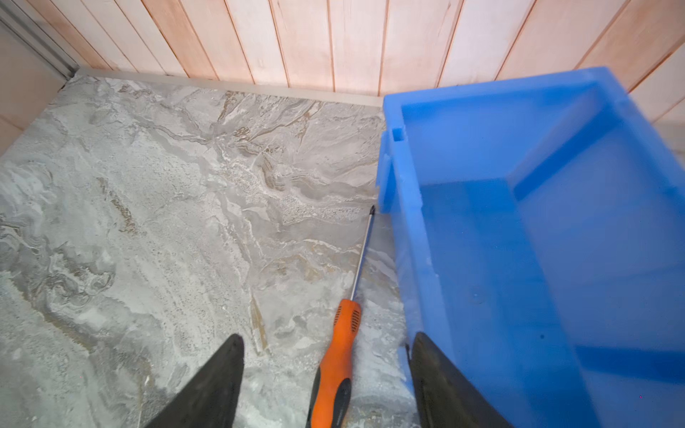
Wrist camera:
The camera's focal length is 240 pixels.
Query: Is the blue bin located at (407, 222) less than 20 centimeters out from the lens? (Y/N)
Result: Y
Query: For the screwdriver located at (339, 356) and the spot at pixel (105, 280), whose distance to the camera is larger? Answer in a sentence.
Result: Of the screwdriver located at (339, 356) and the spot at pixel (105, 280), the camera is farther from the spot at pixel (105, 280).
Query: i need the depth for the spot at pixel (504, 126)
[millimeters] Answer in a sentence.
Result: The spot at pixel (504, 126) appears at a camera distance of 195 millimeters.
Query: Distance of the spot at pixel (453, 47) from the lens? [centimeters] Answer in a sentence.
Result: The spot at pixel (453, 47) appears at a camera distance of 28.3 centimeters.
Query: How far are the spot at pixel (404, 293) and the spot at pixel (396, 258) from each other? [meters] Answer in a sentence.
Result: The Euclidean distance from the spot at pixel (404, 293) to the spot at pixel (396, 258) measures 0.033 meters.
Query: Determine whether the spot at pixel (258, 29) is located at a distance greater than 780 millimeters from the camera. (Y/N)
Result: N
